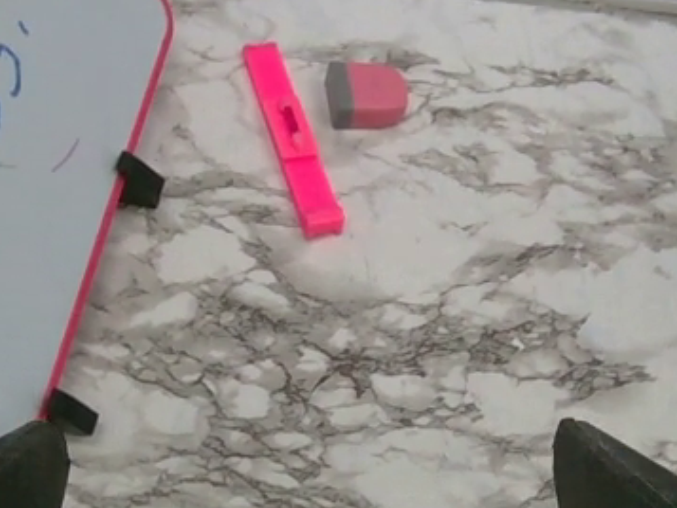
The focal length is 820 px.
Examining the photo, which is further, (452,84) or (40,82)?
(452,84)

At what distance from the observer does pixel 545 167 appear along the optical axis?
0.592 metres

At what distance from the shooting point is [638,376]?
20.24 inches

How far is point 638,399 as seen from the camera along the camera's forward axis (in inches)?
19.89

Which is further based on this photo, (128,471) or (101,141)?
(101,141)

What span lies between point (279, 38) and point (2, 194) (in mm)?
263

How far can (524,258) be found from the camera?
0.546 meters

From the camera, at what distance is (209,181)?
1.747 ft

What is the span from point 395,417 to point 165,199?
19.6 cm

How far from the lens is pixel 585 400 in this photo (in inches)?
19.60

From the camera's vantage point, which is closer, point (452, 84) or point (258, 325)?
point (258, 325)

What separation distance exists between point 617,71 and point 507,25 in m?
0.094

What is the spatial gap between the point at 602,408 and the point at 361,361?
153mm

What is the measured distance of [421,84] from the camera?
612 mm

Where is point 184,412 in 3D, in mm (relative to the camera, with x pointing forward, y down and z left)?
(449, 88, 85)

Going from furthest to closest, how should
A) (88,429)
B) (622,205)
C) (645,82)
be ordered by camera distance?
1. (645,82)
2. (622,205)
3. (88,429)

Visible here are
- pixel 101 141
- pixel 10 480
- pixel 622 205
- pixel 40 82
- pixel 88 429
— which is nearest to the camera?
pixel 10 480

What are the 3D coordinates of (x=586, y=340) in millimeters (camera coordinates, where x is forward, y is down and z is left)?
(521, 56, -159)

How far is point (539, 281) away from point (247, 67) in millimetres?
250

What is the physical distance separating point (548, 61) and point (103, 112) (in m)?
0.347

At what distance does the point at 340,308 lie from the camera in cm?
50.1

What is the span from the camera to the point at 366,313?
1.647 feet

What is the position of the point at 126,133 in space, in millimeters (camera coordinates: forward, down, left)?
(499, -70, 126)
